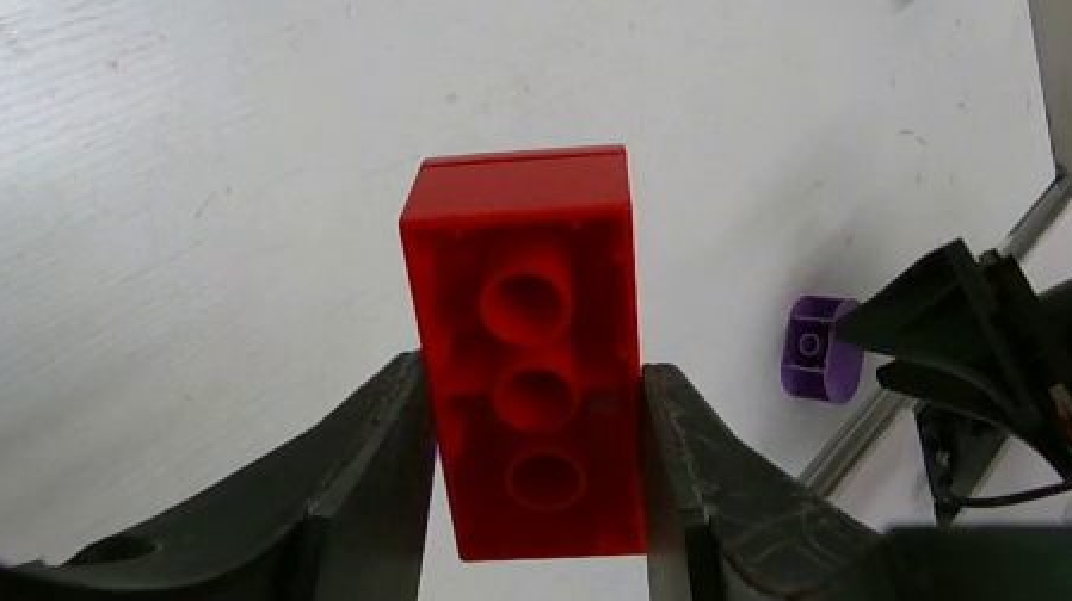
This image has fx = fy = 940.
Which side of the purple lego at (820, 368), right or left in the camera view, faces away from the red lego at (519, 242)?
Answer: right
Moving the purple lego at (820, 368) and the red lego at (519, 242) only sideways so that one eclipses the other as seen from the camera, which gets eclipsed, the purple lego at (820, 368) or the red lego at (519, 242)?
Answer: the purple lego
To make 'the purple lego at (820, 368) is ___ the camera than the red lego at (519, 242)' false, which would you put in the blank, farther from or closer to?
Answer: closer to
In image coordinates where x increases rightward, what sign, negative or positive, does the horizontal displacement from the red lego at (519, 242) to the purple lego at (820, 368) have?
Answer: positive
